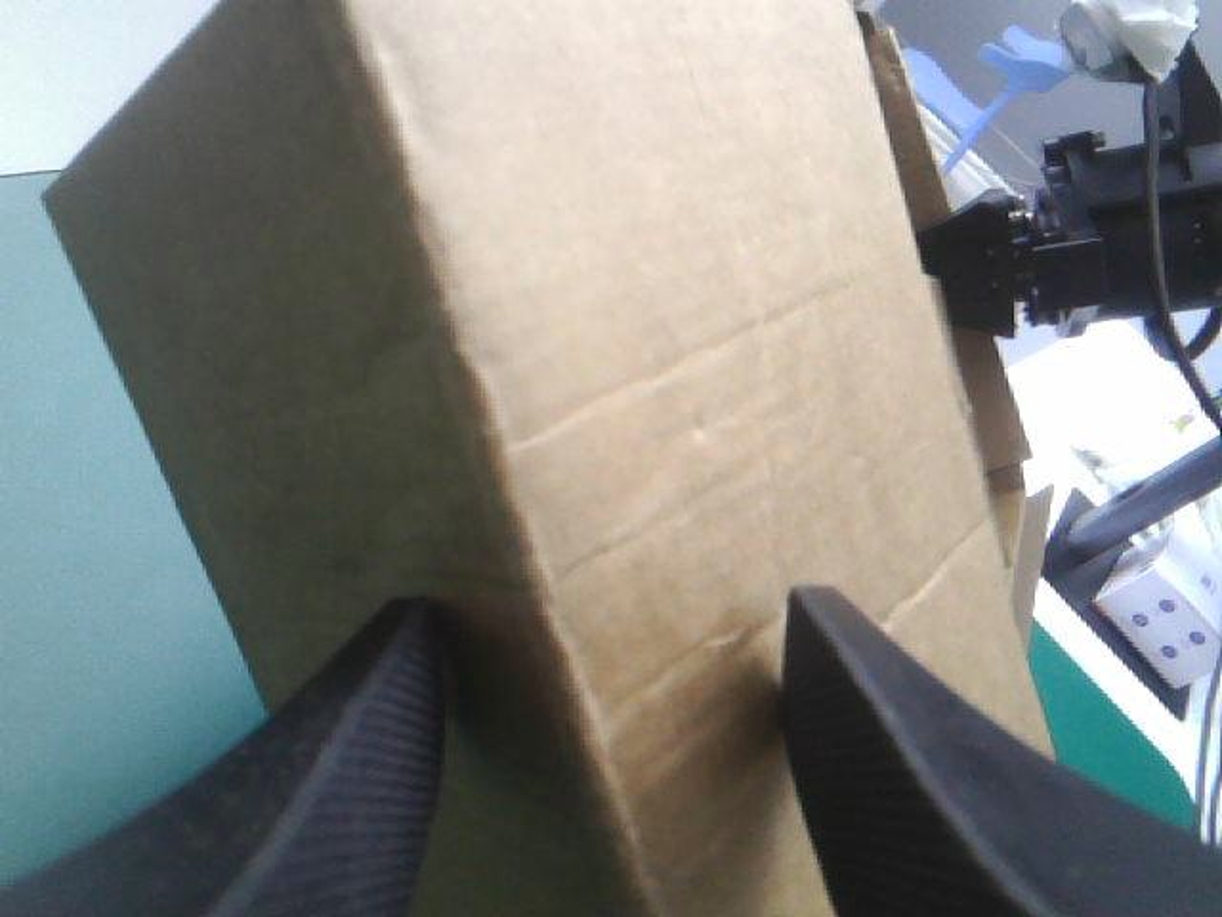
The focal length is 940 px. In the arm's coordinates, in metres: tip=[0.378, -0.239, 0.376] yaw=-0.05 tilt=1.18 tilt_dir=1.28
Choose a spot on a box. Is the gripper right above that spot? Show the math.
Box: at (524, 314)
Where the gripper would land: (616, 660)
Error right in the picture: about -0.028 m
Error up in the picture: about 0.021 m
Picture right, in the arm's axes = (cos(yaw), sin(yaw)) = (cos(-0.05), sin(-0.05)) = (0.999, -0.050)
Picture up, in the arm's axes = (-sin(yaw), cos(yaw)) = (0.050, 0.999)
Move = error right * picture right + error up * picture up = -0.028 * (0.999, -0.050) + 0.021 * (0.050, 0.999) = (-0.027, 0.022) m
New position = tip + move = (0.378, -0.239) + (-0.027, 0.022) = (0.351, -0.217) m
Length of the move = sqrt((-0.027)^2 + 0.022^2) = 0.035 m
Lined up (within 0.02 m)? 0.035 >= 0.02, so no
